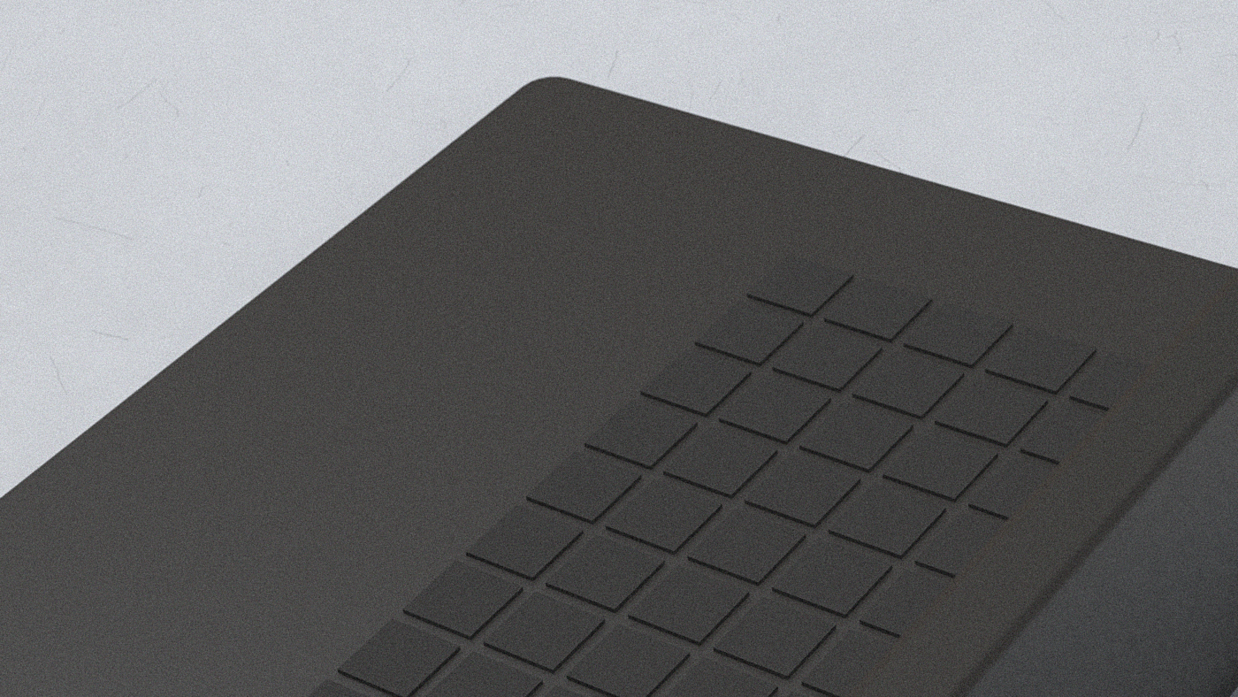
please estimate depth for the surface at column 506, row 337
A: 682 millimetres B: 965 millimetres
A
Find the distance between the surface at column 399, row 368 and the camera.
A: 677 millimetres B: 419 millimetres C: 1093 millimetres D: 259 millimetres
A
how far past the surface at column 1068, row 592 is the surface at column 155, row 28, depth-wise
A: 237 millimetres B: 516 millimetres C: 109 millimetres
B
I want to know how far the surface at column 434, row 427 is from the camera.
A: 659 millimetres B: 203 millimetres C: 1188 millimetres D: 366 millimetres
A
